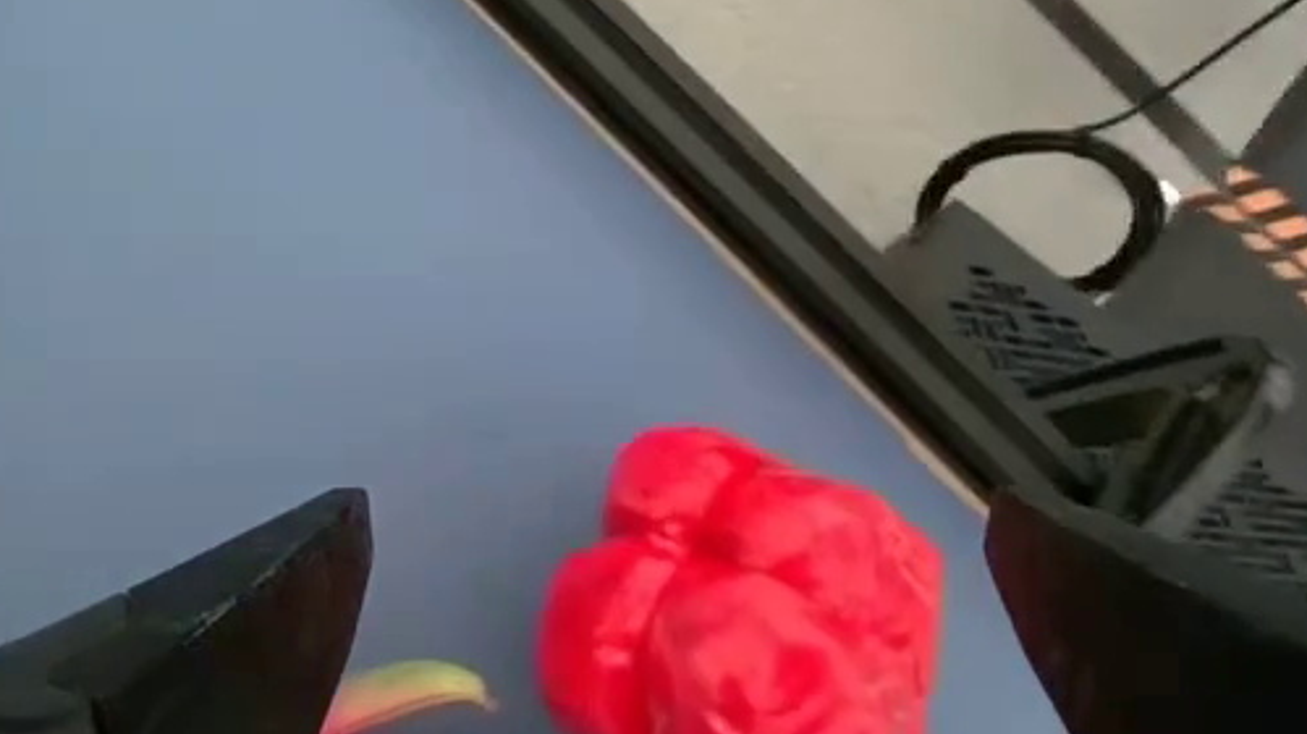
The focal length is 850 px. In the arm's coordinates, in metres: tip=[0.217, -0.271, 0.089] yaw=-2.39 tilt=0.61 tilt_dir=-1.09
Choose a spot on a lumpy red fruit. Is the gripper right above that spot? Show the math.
Lumpy red fruit: pixel (750, 619)
Going straight down, the gripper lands at: (613, 531)
Gap right in the picture ~ 0.017 m
Gap up in the picture ~ -0.014 m
Picture right, in the arm's axes = (cos(yaw), sin(yaw)) = (cos(-2.39), sin(-2.39)) = (-0.731, -0.683)
Picture up, in the arm's axes = (-sin(yaw), cos(yaw)) = (0.683, -0.731)
Move = gap right * picture right + gap up * picture up = 0.017 * (-0.731, -0.683) + (-0.014) * (0.683, -0.731) = (-0.022, -0.001) m
New position = tip + move = (0.217, -0.271) + (-0.022, -0.001) = (0.195, -0.272) m
Length of the move = sqrt((-0.022)**2 + (-0.001)**2) = 0.022 m
Lined up (within 0.02 m)? 0.022 >= 0.02, so no
